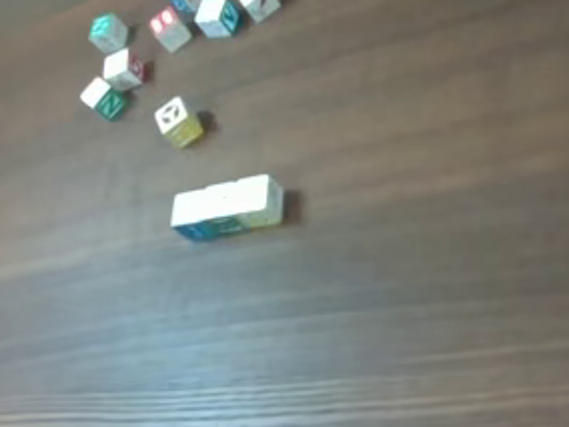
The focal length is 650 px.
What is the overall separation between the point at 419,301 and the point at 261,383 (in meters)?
0.128

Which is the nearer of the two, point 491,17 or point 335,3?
point 491,17

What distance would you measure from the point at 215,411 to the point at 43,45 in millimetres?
555

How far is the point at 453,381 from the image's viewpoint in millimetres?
417

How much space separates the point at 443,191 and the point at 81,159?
39.2 centimetres

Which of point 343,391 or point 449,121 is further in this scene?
point 449,121

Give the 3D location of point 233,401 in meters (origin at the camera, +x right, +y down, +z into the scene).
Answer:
(-0.037, 0.135, 0.482)

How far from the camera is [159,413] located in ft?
1.658

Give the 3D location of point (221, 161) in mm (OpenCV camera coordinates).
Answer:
(-57, -48, 586)

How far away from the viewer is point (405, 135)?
20.01 inches

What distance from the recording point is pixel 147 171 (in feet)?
2.053

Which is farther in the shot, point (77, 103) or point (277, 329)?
point (77, 103)

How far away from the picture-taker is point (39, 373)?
0.580m

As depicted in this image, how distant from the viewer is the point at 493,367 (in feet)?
1.344

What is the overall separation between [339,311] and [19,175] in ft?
1.408

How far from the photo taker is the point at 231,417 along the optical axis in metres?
0.477

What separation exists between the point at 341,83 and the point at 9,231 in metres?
0.385

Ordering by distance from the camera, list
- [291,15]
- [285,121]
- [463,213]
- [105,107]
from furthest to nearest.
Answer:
[105,107], [291,15], [285,121], [463,213]

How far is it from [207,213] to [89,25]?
0.394 m

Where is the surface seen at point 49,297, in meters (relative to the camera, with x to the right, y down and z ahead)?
(-0.221, 0.078, 0.615)

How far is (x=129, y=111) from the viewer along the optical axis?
2.228 ft

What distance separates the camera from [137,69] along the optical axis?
0.679 m

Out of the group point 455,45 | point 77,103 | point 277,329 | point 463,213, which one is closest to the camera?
point 463,213
